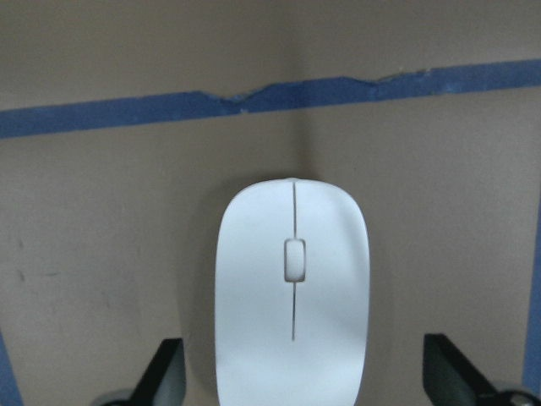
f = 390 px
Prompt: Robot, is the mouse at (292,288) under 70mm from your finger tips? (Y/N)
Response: Y.

